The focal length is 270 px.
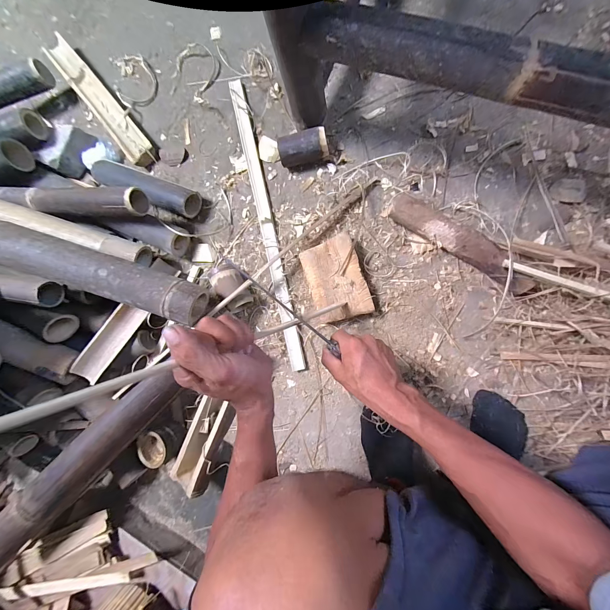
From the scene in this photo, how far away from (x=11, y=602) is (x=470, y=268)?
3.660 ft

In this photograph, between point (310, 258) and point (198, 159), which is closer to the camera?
point (310, 258)

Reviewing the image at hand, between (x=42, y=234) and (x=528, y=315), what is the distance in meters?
0.943

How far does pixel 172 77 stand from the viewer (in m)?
0.673

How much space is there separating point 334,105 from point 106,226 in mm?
588

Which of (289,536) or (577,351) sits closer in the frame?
(289,536)

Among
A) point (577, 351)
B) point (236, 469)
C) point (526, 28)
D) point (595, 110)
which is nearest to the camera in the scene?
point (236, 469)

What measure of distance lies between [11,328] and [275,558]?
729mm

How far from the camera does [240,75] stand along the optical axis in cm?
63.5

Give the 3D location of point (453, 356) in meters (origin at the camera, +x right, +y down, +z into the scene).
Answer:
(0.296, 0.103, 0.542)

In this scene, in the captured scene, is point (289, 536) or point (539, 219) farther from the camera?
point (539, 219)

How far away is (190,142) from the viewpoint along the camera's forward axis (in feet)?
2.181

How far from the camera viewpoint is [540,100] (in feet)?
1.118

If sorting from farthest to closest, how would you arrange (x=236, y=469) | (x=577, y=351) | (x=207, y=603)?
(x=577, y=351) → (x=236, y=469) → (x=207, y=603)

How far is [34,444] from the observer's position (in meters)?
0.611

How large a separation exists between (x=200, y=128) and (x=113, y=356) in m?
0.570

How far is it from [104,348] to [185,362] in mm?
487

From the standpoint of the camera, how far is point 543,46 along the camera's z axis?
316 mm

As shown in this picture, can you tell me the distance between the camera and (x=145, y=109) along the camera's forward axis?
68.5 cm

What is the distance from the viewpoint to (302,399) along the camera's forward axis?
591 mm

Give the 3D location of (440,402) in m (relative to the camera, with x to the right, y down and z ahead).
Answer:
(0.269, 0.193, 0.540)

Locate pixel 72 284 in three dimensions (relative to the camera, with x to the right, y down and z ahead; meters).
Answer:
(-0.450, -0.040, 0.526)

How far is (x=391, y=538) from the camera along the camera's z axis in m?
0.200
